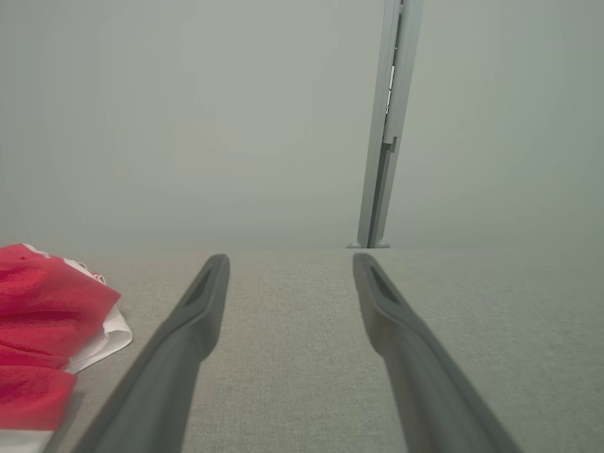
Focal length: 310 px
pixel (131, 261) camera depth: 43.0 centimetres
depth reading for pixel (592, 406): 23.3 centimetres
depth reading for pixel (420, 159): 71.1 centimetres
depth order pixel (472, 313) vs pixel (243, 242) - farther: pixel (243, 242)
